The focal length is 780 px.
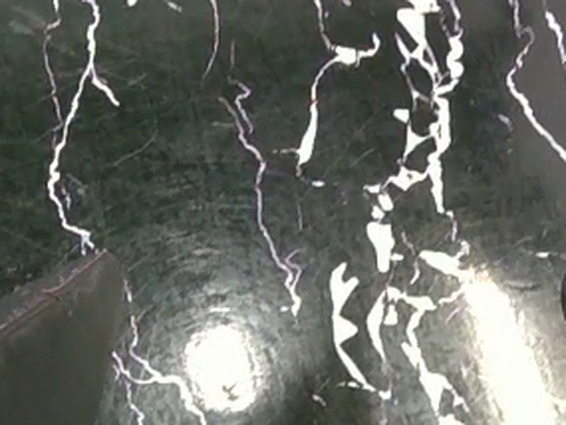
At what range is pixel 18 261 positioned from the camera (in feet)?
0.67

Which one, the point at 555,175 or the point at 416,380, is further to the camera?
the point at 555,175

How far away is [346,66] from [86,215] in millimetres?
90

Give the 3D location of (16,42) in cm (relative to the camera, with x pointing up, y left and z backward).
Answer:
(4.7, 7.3, -21.8)

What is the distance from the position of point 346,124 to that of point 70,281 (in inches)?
4.85

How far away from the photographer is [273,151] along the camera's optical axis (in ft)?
0.75

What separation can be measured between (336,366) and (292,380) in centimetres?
1.3

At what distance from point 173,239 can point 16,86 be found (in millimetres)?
59

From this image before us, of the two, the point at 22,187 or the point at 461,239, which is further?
the point at 461,239

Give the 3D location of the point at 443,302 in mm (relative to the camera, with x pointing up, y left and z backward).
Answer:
(-27, -48, -230)

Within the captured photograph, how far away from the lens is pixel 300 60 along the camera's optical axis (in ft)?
0.78

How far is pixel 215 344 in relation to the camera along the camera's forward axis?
212 millimetres

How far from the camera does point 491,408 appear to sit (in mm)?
226

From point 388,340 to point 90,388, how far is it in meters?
0.11

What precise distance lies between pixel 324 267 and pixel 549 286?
0.07m

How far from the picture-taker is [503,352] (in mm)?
231

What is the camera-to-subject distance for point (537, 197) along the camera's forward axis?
9.69 inches

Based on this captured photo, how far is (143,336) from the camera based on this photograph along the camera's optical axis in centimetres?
20.8

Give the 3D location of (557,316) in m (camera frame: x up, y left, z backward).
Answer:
(-0.033, -0.086, -0.238)

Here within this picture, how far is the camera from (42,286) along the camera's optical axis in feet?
0.42

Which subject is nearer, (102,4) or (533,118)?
(102,4)
